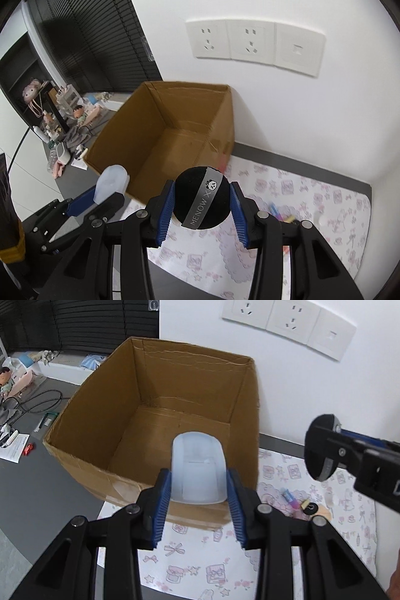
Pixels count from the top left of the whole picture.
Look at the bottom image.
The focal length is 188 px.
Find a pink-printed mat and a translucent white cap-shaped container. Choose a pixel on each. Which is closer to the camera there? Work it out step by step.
Pink-printed mat: at (212, 565), depth ≈ 29.7 cm
Translucent white cap-shaped container: at (198, 467), depth ≈ 12.1 cm
Comparison: 12.1 < 29.7
Closer to the camera: translucent white cap-shaped container
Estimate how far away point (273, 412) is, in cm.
45.0
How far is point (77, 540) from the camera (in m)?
0.053
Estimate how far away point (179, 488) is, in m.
0.116
